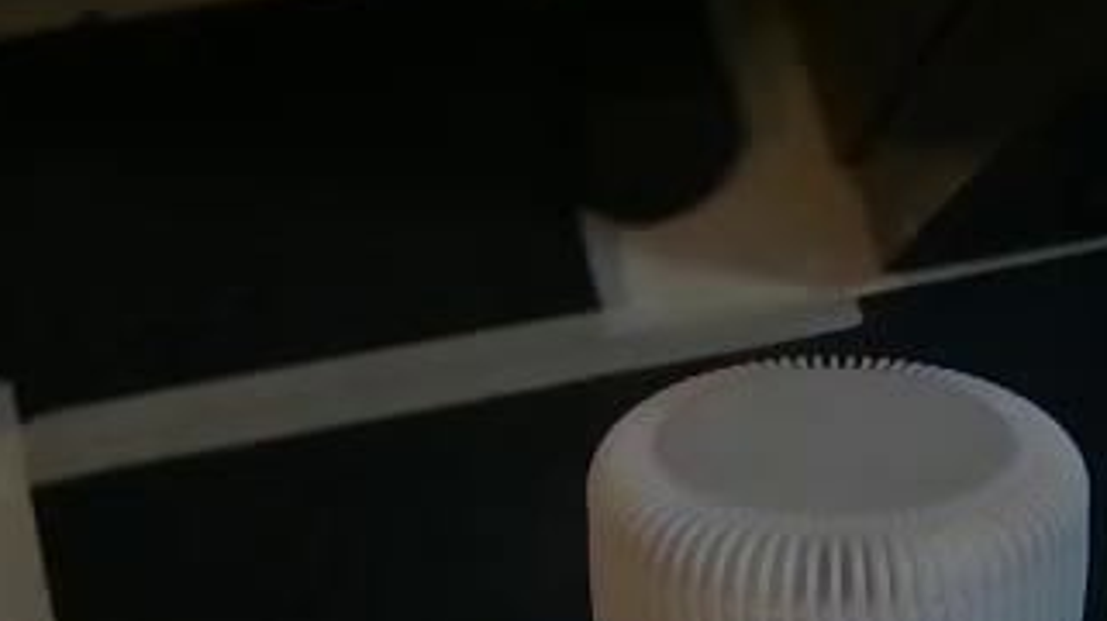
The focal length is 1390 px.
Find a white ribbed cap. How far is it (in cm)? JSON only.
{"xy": [839, 553], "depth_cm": 6.8}
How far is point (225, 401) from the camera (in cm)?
55.7
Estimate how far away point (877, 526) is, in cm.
6.9
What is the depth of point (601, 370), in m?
0.581
